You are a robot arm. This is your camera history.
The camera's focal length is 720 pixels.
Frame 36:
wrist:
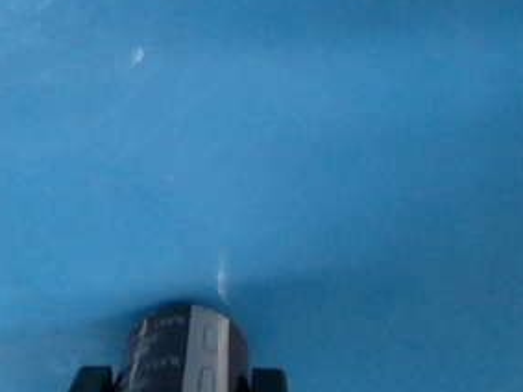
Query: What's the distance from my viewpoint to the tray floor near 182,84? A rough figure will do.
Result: about 15 cm
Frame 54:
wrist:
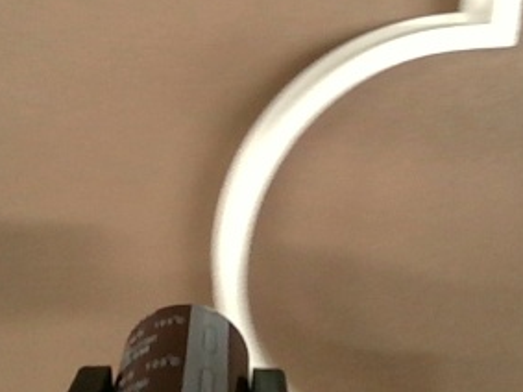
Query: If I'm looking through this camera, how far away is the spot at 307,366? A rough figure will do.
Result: about 26 cm
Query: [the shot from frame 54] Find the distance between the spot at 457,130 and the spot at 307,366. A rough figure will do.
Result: about 10 cm
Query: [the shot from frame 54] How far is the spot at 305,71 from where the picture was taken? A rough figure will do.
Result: about 23 cm
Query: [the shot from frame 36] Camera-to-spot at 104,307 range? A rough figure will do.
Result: about 17 cm
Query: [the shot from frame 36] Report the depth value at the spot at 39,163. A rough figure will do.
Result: about 16 cm
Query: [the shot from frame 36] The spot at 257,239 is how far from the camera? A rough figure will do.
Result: about 17 cm
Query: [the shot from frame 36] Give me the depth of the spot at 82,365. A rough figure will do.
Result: about 18 cm
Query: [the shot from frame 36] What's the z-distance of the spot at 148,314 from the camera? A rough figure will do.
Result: about 17 cm
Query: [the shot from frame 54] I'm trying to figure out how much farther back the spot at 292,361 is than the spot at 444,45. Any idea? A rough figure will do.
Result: about 5 cm
